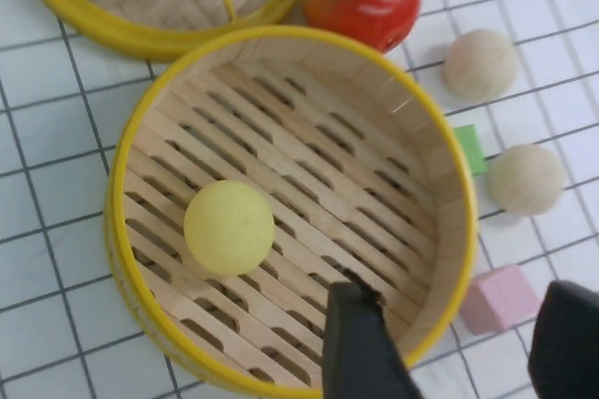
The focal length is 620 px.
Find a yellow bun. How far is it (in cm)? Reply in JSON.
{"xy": [227, 228], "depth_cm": 34.9}
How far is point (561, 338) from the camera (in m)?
0.104
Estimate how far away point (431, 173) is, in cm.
40.4
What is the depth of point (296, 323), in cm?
36.8
